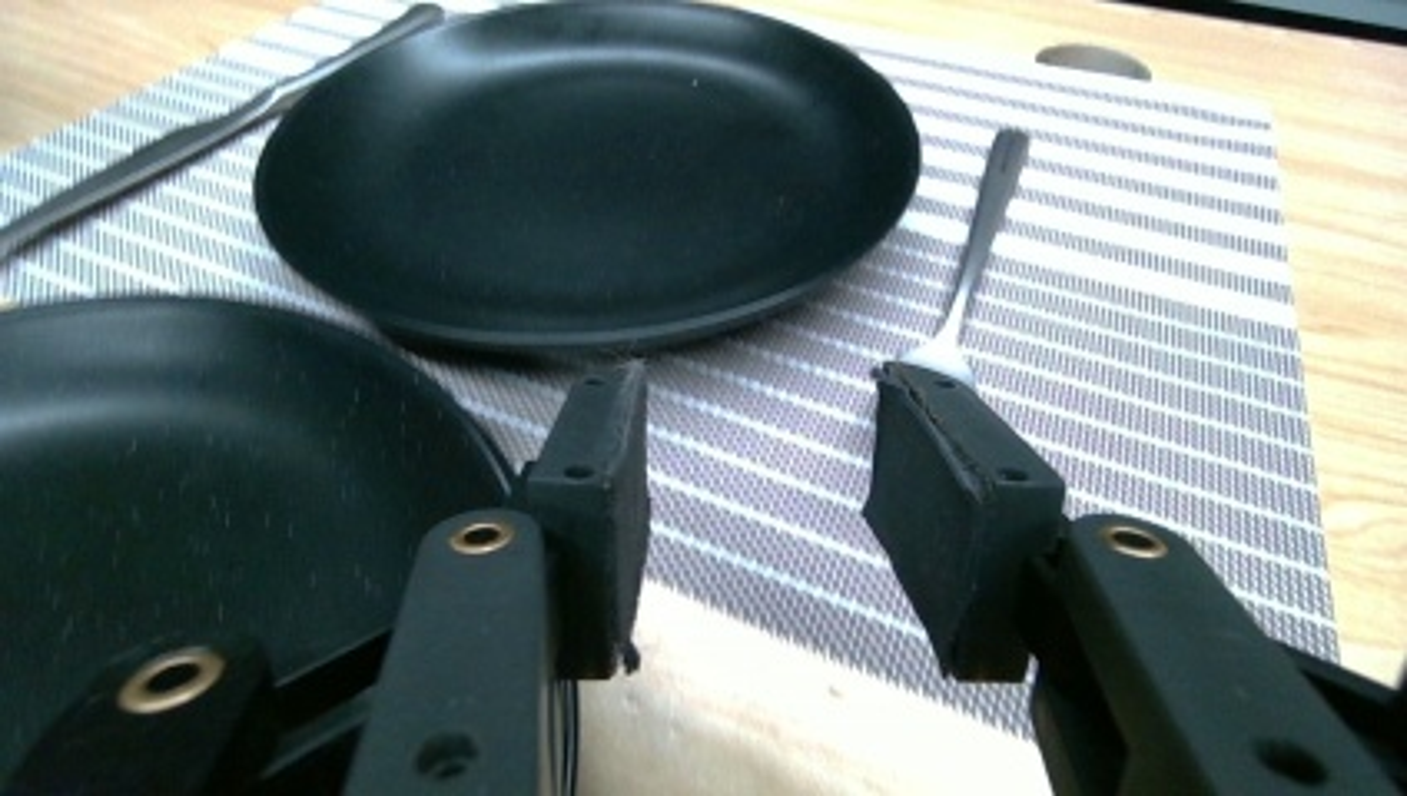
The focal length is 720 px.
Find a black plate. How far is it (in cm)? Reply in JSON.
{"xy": [589, 174], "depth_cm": 25.3}
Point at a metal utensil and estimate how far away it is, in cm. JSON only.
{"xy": [194, 140], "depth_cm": 27.5}
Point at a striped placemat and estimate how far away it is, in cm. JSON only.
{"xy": [1129, 339], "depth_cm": 21.1}
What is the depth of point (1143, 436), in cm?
18.8
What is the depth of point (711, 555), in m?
0.17
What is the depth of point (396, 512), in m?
0.14
